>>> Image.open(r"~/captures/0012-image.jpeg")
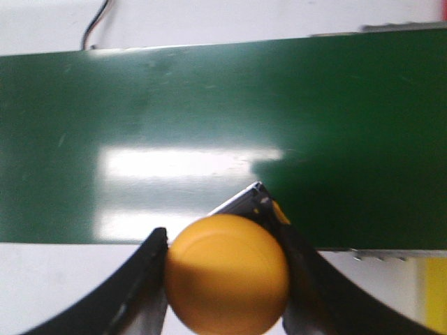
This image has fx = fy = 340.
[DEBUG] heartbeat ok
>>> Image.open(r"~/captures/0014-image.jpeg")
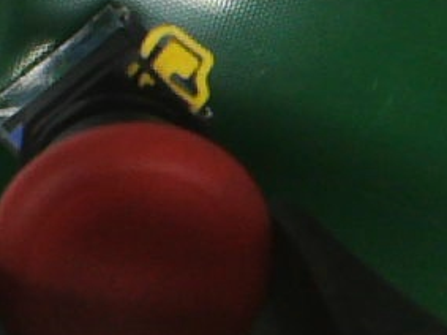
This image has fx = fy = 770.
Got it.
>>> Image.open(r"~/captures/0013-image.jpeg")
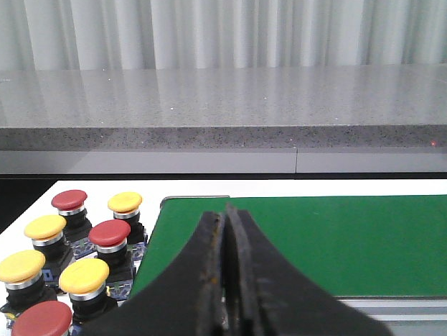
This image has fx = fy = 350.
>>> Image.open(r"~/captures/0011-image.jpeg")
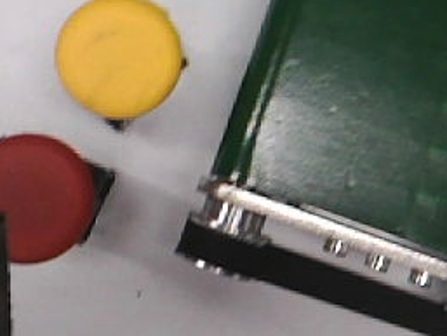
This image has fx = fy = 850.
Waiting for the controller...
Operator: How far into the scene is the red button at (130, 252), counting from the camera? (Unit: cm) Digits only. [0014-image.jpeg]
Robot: 10.5
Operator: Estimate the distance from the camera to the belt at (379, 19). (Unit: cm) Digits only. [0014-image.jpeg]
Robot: 17.8
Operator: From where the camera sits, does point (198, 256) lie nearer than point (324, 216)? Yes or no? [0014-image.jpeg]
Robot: yes
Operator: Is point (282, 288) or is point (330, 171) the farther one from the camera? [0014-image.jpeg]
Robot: point (330, 171)
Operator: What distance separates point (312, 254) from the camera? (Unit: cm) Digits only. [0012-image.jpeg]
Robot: 9.3
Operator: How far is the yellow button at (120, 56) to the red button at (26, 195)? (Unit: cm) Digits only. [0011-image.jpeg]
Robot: 4.9
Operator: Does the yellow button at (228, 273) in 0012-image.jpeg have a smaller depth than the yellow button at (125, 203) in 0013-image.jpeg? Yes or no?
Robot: yes
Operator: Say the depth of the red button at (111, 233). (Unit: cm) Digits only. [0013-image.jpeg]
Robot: 34.2
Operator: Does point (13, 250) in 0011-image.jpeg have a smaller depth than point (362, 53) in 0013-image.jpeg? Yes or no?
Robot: yes
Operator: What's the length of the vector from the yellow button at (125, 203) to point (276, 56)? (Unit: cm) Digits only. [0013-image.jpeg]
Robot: 82.5
